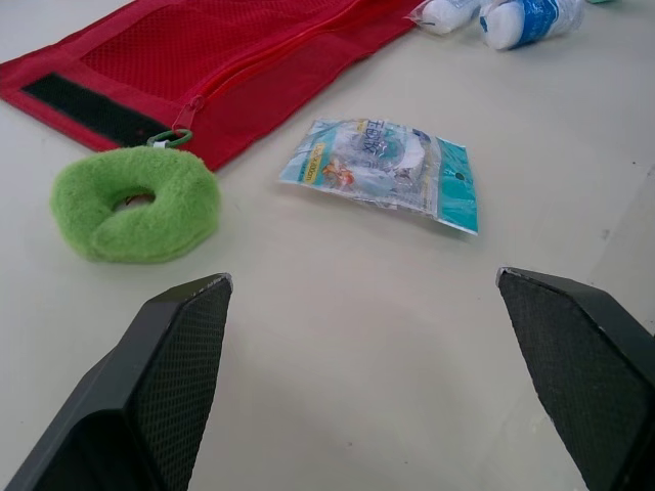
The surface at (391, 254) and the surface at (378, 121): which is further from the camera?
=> the surface at (378, 121)
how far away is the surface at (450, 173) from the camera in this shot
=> about 20.2 centimetres
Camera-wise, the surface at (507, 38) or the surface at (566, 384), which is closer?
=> the surface at (566, 384)
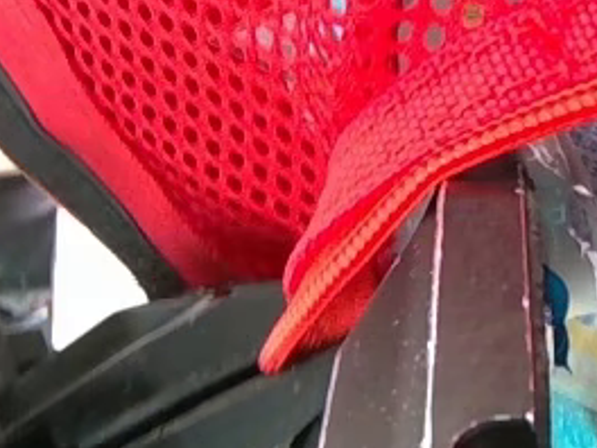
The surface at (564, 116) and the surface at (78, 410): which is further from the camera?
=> the surface at (78, 410)
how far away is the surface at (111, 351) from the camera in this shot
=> about 13.2 centimetres
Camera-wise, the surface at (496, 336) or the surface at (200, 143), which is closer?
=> the surface at (496, 336)
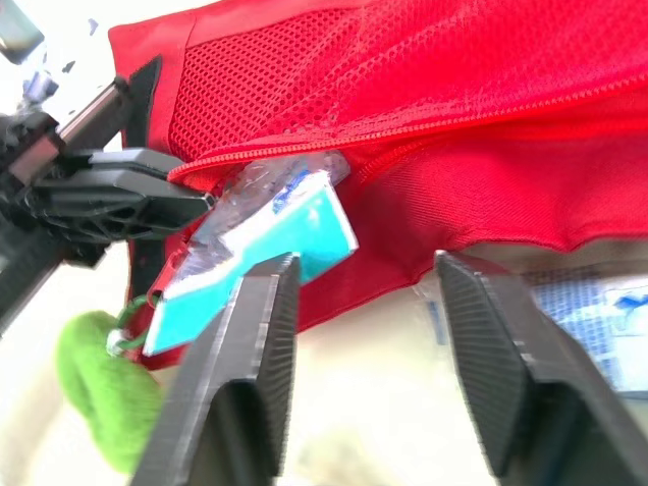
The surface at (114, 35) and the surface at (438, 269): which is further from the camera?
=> the surface at (114, 35)
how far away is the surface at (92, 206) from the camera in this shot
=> about 14.5 centimetres
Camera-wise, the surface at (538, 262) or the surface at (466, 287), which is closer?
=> the surface at (466, 287)
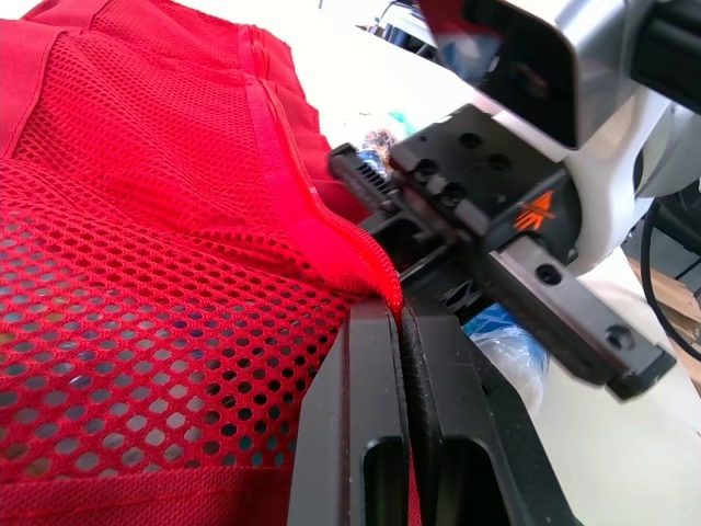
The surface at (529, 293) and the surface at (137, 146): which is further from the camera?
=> the surface at (137, 146)
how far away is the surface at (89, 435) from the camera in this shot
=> about 7.4 centimetres
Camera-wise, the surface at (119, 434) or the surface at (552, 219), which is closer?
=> the surface at (119, 434)
